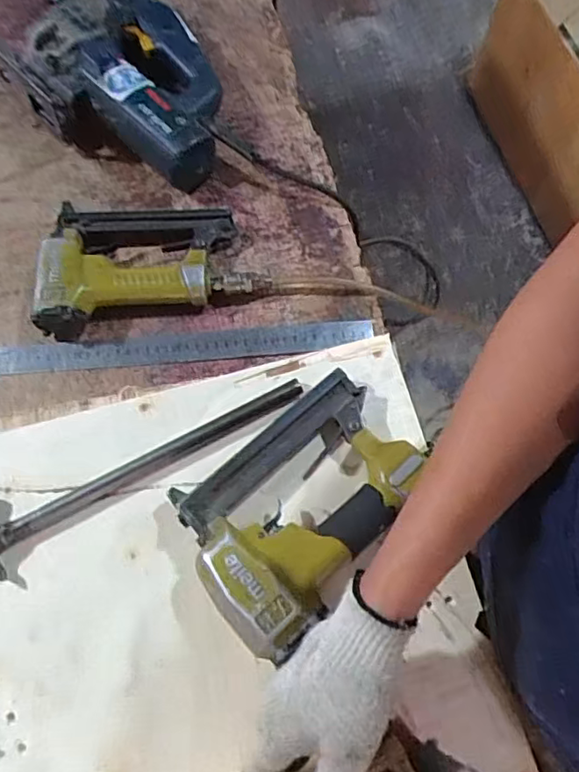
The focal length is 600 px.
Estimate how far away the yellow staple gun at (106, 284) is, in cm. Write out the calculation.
Opposite edges: (41, 243), (232, 243)
True span ≈ 19.4 cm
Span in the image = 232 - 41 = 191 px
Distance = focal length × true span / span in the image = 600 × 19.4 / 191 = 60.9 cm
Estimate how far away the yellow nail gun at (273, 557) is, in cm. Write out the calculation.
Opposite edges: (219, 613), (407, 440)
True span ≈ 20.9 cm
Span in the image = √((407 - 219)² + (613 - 440)²) = 255 px
Distance = focal length × true span / span in the image = 600 × 20.9 / 255 = 49.2 cm
